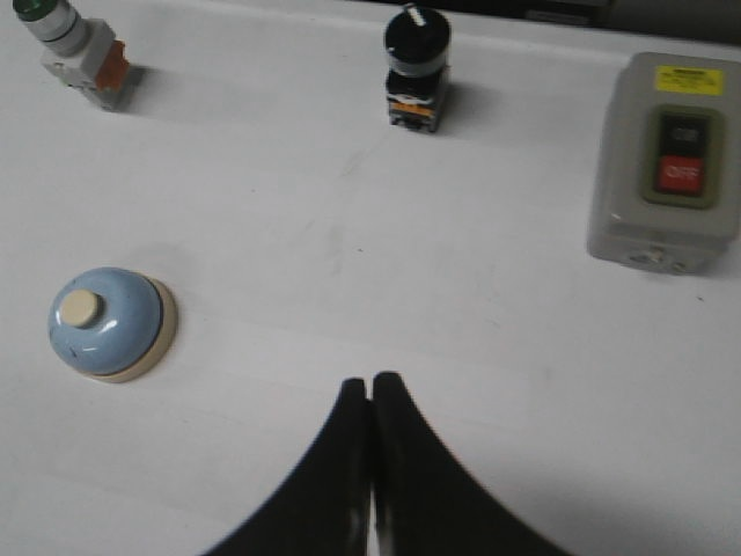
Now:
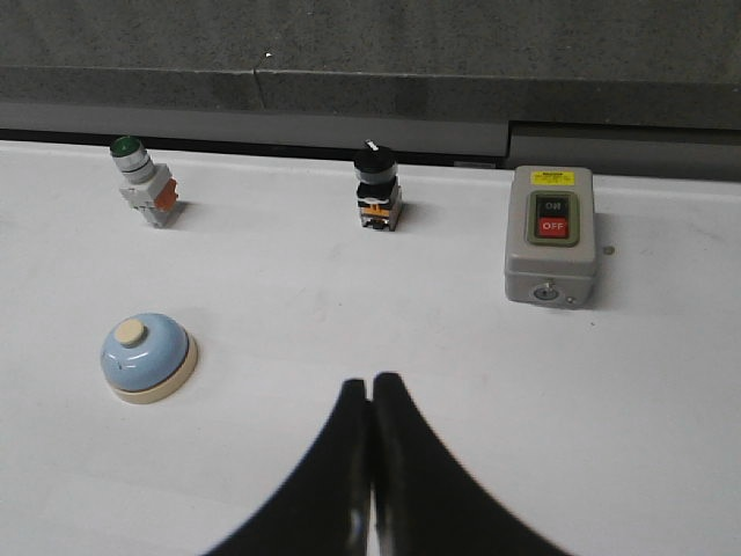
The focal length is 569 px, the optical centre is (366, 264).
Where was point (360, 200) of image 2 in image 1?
[390, 96]
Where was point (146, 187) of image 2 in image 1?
[80, 60]
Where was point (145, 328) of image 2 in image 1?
[100, 300]
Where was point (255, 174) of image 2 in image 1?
[236, 21]
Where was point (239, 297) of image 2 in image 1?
[225, 228]
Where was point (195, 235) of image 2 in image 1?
[159, 124]
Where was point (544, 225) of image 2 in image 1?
[669, 169]
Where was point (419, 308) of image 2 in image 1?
[467, 261]
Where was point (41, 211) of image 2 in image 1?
out of view
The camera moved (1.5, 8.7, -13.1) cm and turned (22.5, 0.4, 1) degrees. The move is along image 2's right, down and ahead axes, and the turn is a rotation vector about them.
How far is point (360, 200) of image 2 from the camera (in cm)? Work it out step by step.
Same point in image 1: (390, 96)
Lens distortion: small
Without the rotation = (390, 96) rotated by (-22.5, -0.4, -1) degrees = (384, 324)
Shift in y = 324 − 200 = 124 px
Pixels from centre = 324 − 264 = 60 px
Depth = (focal length × move down − pixels from centre × move ahead) ÷ shift = (569 × 8.7 − 60 × (-13.1)) ÷ 124 = (4950.3 − (-786)) ÷ 124 = 5736.3 ÷ 124 = 46.3 cm
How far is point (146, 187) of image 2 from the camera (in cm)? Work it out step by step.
Same point in image 1: (80, 60)
Lens distortion: small
Without the rotation = (80, 60) rotated by (-22.5, -0.4, -1) degrees = (90, 296)
Shift in y = 296 − 187 = 109 px
Pixels from centre = 296 − 264 = 32 px
Depth = (focal length × move down − pixels from centre × move ahead) ÷ shift = (569 × 8.7 − 32 × (-13.1)) ÷ 109 = (4950.3 − (-419.2)) ÷ 109 = 5369.5 ÷ 109 = 49.3 cm
